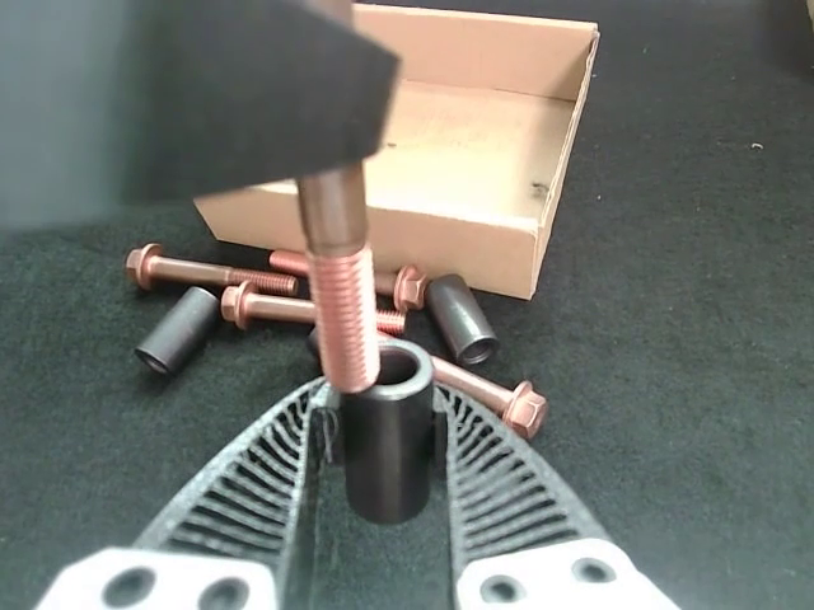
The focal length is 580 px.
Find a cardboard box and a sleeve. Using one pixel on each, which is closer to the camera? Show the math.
Cardboard box: pixel (420, 243), depth ≈ 23.1 cm
Sleeve: pixel (384, 464), depth ≈ 11.5 cm
Depths: 11.5 < 23.1
Answer: sleeve
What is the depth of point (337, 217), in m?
0.086
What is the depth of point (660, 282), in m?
0.244
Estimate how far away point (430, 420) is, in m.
0.117
